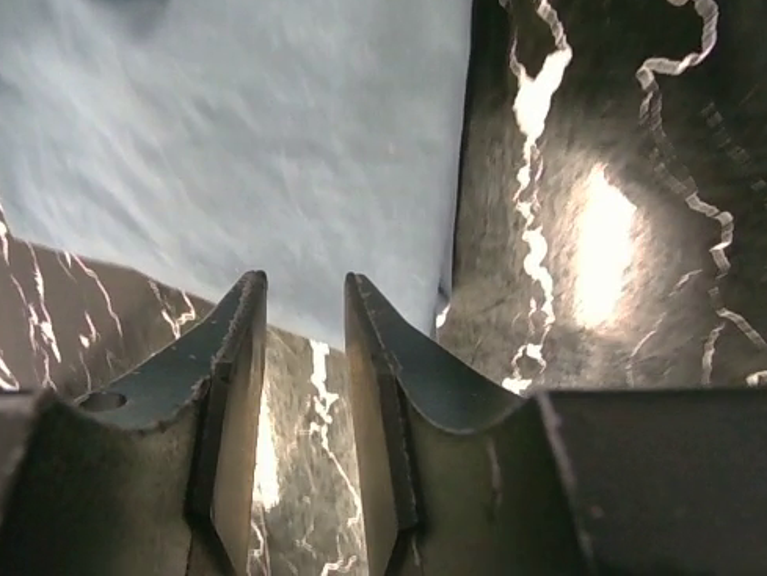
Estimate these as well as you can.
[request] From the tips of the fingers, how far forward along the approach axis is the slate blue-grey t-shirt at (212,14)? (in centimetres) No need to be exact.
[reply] roughly 10 cm
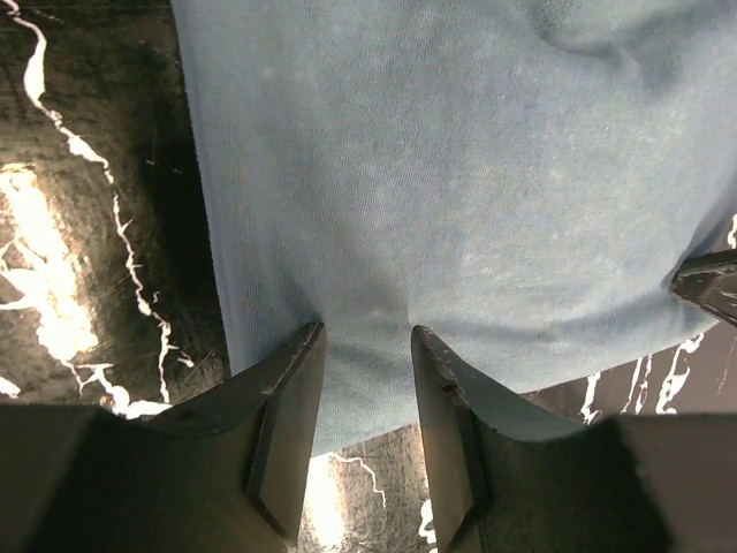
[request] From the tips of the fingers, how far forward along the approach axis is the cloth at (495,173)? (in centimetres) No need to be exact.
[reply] roughly 4 cm
